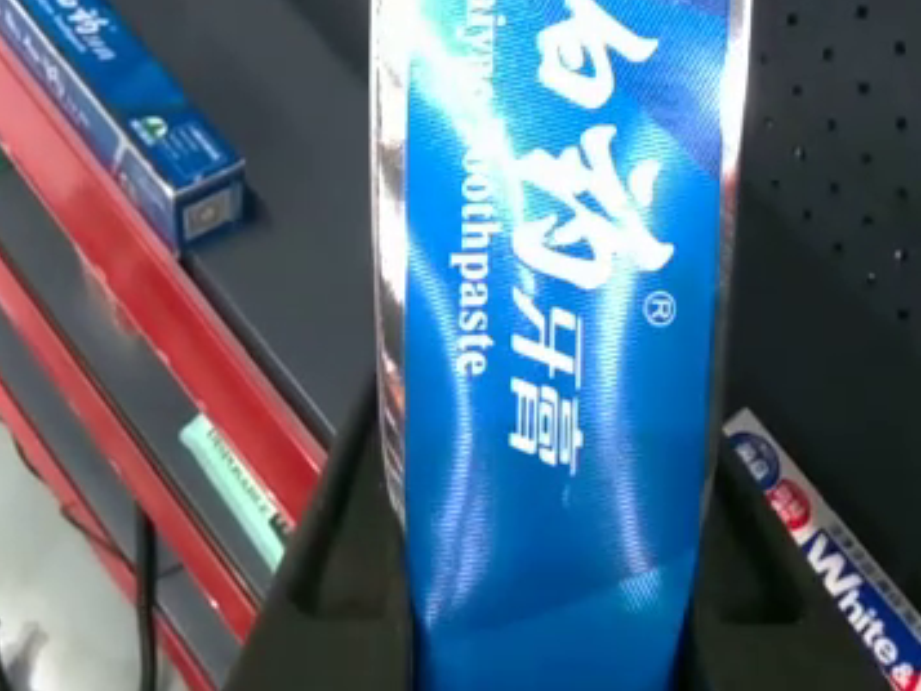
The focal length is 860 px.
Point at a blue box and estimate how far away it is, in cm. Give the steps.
Location: (104, 76)
Opposite edges: (58, 100), (135, 39)
Apparent span = √((135 − 58)² + (100 − 39)²) = 98 px
Real span ≈ 4.3 cm
Distance from the camera = focal length × real span ÷ apparent span = 860 × 4.3 ÷ 98 = 37.7 cm
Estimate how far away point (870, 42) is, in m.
0.42
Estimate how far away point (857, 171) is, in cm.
44.5
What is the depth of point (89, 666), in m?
1.12
